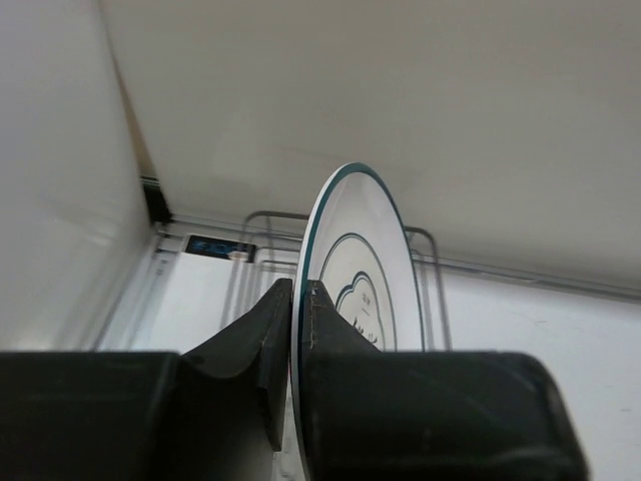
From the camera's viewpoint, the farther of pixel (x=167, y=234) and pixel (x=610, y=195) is pixel (x=167, y=234).
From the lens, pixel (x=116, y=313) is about 554 millimetres away.
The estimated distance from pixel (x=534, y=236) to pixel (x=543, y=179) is 117 millimetres.
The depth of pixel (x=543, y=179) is 489 millimetres.
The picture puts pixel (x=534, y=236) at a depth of 575 millimetres.
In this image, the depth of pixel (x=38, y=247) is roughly 382 millimetres.
